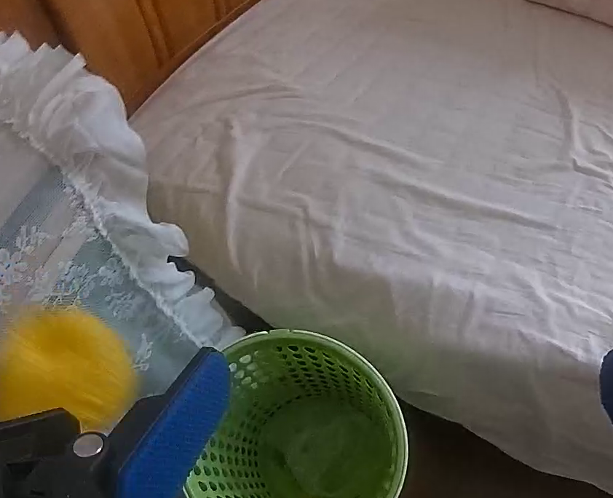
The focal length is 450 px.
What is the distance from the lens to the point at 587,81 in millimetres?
698

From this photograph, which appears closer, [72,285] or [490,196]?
[72,285]

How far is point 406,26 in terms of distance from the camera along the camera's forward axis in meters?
0.844

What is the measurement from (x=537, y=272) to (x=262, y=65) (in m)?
0.629

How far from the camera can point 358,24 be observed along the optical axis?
86.6cm

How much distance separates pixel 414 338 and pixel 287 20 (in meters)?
0.746

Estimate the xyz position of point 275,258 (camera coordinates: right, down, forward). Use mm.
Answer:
(-43, 13, 617)

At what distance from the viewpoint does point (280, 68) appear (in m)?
0.813

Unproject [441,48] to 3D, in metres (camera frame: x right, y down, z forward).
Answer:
(0.253, -0.398, 0.795)

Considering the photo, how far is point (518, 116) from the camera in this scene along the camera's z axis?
67.4 centimetres

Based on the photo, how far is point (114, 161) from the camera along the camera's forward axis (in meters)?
0.361

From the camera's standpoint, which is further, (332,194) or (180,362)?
(332,194)

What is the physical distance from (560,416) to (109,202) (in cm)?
55.2

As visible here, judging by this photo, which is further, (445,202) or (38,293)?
(445,202)

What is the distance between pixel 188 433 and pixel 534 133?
71.9 centimetres

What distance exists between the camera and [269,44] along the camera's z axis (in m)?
0.864

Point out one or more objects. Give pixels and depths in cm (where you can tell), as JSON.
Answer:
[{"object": "bin", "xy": [299, 445], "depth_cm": 65.5}, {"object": "net", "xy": [62, 373]}]

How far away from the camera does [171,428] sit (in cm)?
9.1
